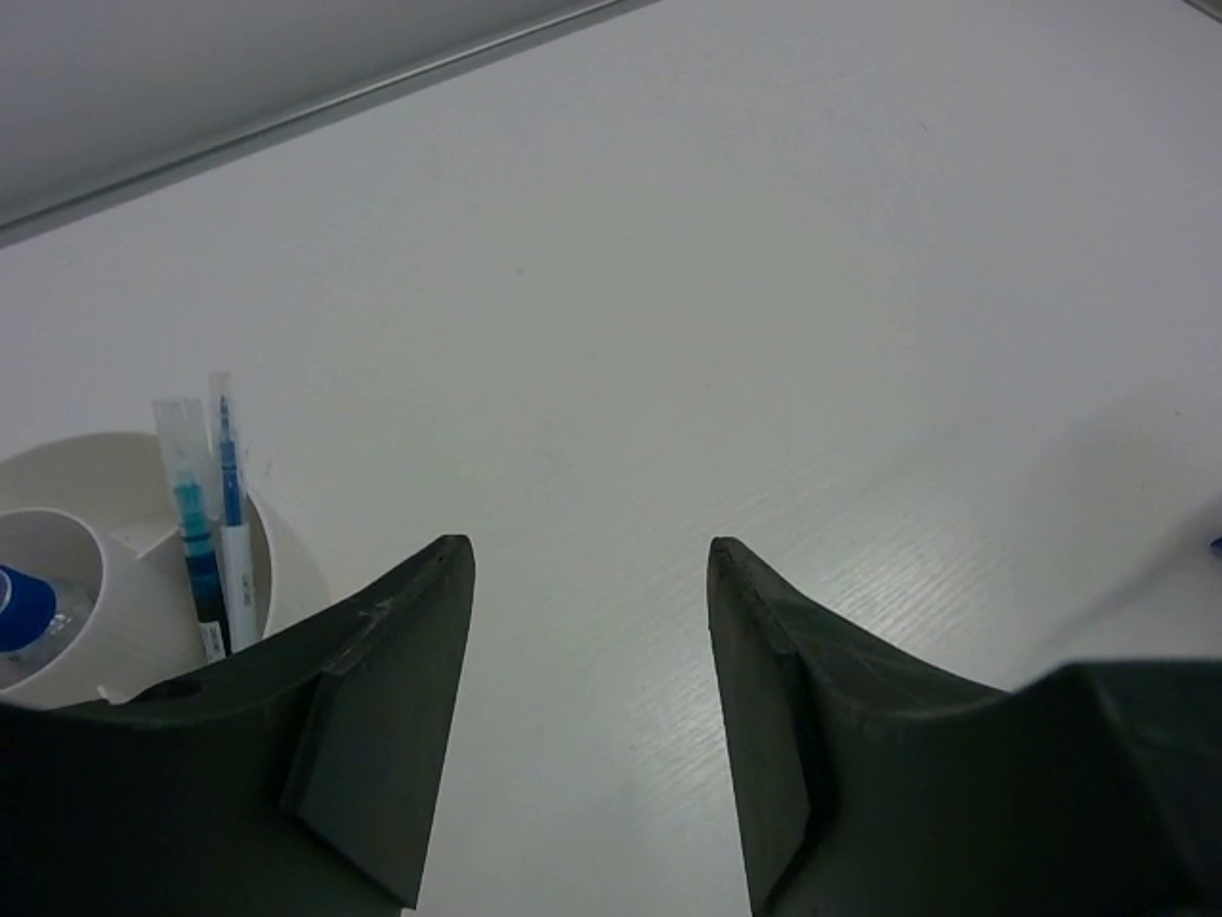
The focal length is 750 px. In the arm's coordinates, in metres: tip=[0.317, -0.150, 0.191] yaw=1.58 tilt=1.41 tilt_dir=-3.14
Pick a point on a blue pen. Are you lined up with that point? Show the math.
Blue pen: pixel (180, 415)
Going straight down, the gripper lands at: (607, 734)
Error right in the image ≈ -0.142 m
Error up in the image ≈ 0.081 m
Image right, in the arm's axes = (cos(yaw), sin(yaw)) = (cos(1.58), sin(1.58)) = (-0.009, 1.000)
Image up, in the arm's axes = (-sin(yaw), cos(yaw)) = (-1.000, -0.009)
Move = error right · image right + error up · image up = -0.142 · (-0.009, 1.000) + 0.081 · (-1.000, -0.009) = (-0.080, -0.143) m
Goal = tip + move = (0.317, -0.150) + (-0.080, -0.143) = (0.237, -0.293) m
Length of the move = √((-0.080)² + (-0.143)²) = 0.164 m
Lined up (within 0.02 m)? 0.164 ≥ 0.02, so no
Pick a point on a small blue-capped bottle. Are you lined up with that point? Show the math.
Small blue-capped bottle: pixel (44, 612)
Going straight down, the gripper lands at: (607, 734)
Error right in the image ≈ -0.165 m
Error up in the image ≈ 0.013 m
Image right, in the arm's axes = (cos(yaw), sin(yaw)) = (cos(1.58), sin(1.58)) = (-0.009, 1.000)
Image up, in the arm's axes = (-sin(yaw), cos(yaw)) = (-1.000, -0.009)
Move = error right · image right + error up · image up = -0.165 · (-0.009, 1.000) + 0.013 · (-1.000, -0.009) = (-0.012, -0.165) m
Goal = tip + move = (0.317, -0.150) + (-0.012, -0.165) = (0.305, -0.315) m
Length of the move = √((-0.012)² + (-0.165)²) = 0.165 m
Lined up (within 0.02 m)? 0.165 ≥ 0.02, so no
